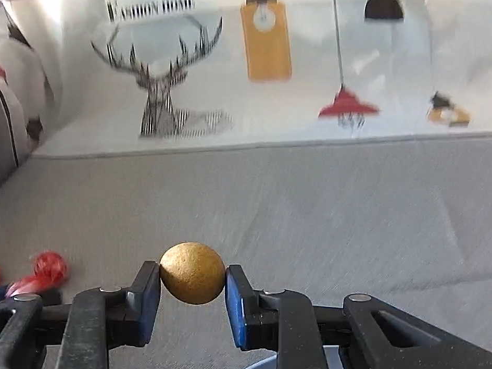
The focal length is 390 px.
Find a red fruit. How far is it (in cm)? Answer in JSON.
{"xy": [50, 267], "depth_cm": 32.9}
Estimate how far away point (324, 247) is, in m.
0.322
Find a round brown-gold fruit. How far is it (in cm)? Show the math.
Pixel: (192, 272)
Edges: (160, 273), (225, 273)
Apparent size = 225 - 160 = 65 px
Physical size ~ 2.2 cm
Distance = focal length * physical size / apparent size = 390 * 2.2 / 65 = 13.2 cm
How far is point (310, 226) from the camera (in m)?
0.343
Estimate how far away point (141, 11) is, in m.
0.522
